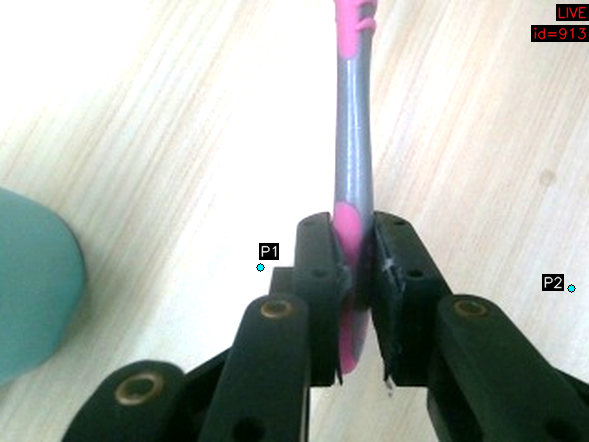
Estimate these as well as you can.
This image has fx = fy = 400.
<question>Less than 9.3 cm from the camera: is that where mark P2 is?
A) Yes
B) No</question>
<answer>B</answer>
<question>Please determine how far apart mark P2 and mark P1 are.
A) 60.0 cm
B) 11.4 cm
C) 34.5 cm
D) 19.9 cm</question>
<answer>B</answer>
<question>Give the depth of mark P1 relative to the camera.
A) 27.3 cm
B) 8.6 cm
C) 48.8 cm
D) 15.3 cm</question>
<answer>D</answer>
